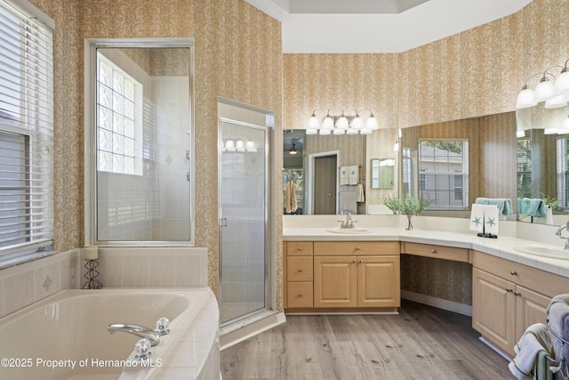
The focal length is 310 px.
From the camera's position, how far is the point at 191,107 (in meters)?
2.36

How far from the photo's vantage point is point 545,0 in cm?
251

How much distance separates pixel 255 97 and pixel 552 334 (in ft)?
8.06

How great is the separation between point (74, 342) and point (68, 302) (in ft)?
0.79

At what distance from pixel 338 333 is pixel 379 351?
41 cm

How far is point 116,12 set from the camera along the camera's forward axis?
7.52ft

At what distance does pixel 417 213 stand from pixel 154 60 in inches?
117

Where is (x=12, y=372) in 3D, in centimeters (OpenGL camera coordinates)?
(-131, -88, -150)

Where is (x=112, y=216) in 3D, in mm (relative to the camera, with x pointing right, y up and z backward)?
(-1313, -204, -2375)

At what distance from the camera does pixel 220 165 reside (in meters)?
2.62

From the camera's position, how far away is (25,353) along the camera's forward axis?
161 centimetres

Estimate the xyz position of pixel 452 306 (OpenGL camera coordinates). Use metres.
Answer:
(1.76, -1.21, -3.24)

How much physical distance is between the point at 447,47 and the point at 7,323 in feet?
13.6

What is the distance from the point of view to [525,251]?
7.10ft

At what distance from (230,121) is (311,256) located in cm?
149

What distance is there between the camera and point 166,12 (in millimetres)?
2301

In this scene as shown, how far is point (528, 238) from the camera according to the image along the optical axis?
8.74ft

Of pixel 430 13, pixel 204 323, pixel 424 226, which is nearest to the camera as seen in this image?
pixel 204 323

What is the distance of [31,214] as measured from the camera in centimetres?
186

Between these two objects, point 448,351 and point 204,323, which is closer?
point 204,323

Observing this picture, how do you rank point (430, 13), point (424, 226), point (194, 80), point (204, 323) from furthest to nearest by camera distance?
point (424, 226) → point (430, 13) → point (194, 80) → point (204, 323)

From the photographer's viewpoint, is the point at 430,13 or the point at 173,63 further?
the point at 430,13

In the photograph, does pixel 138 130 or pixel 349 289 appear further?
pixel 349 289
